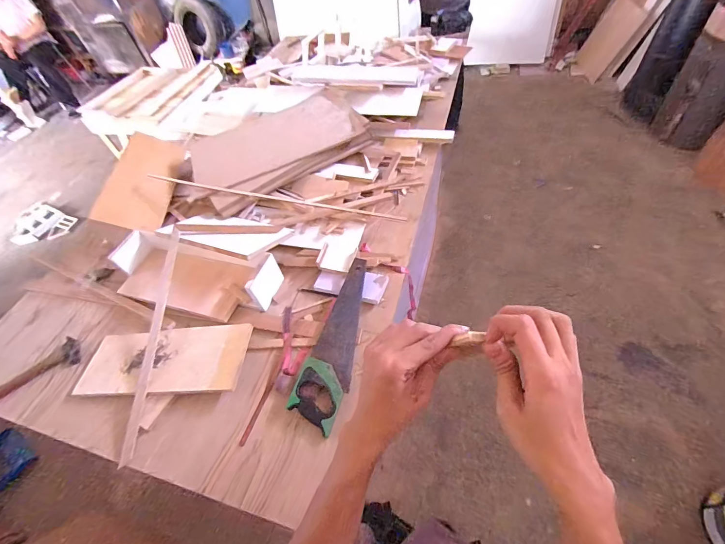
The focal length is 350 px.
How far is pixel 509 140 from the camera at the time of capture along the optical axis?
2.17m

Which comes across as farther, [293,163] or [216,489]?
[293,163]

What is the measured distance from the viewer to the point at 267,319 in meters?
0.95

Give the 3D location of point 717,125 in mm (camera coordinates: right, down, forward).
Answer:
(1755, -722, 1668)

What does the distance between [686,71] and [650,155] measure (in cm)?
43.4

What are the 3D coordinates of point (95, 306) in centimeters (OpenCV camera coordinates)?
(-75.6, 9.5, 100.2)

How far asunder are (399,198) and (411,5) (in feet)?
3.98

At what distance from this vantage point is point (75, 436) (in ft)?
2.79

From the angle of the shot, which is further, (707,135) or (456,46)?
(707,135)

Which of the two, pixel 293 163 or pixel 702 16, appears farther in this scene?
pixel 702 16

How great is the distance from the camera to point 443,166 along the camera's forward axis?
6.888ft

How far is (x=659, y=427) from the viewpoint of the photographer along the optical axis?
1193 mm

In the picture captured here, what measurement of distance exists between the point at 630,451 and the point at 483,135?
71.07 inches

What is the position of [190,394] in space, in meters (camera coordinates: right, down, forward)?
(-0.404, 0.288, 0.835)

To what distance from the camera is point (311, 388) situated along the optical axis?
79.6 cm

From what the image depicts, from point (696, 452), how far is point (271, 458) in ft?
4.28

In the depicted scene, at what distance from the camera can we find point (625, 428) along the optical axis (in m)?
1.26

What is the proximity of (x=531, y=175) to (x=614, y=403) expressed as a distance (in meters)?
1.28

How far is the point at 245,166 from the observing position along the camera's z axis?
1.26m

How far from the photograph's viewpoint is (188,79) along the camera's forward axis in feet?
6.69

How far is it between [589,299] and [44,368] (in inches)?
76.07

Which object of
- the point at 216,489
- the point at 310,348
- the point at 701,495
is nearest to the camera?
the point at 216,489

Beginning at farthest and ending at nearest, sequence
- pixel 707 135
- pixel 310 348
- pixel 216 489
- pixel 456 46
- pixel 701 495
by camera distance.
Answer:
pixel 707 135, pixel 456 46, pixel 701 495, pixel 310 348, pixel 216 489
